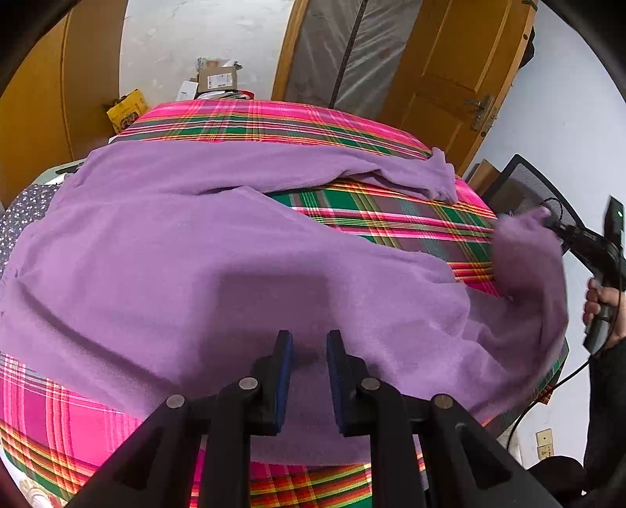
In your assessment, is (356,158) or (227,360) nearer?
(227,360)

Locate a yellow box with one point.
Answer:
(125, 111)

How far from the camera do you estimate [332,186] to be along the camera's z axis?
278mm

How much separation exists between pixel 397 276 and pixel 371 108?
188.4 centimetres

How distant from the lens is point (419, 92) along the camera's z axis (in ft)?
3.307

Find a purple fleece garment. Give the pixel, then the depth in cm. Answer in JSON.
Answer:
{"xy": [204, 266], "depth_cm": 14.9}

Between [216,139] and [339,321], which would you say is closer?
[339,321]

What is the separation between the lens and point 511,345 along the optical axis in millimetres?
158

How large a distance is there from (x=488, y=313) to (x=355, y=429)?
19.0 cm

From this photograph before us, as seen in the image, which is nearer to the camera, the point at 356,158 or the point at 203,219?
the point at 203,219

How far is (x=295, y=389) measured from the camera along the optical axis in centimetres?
11.7

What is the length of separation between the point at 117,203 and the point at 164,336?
0.149m

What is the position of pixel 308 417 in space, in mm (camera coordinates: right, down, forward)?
(-1, 74, 108)

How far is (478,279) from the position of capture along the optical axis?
24.2 centimetres

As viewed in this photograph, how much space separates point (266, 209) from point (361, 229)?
0.331ft

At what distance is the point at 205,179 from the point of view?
0.202m

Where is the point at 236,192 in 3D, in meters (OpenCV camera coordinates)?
(-0.067, -0.075, 0.202)

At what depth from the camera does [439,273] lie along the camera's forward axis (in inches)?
7.29

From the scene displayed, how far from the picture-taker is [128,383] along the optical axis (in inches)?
3.57
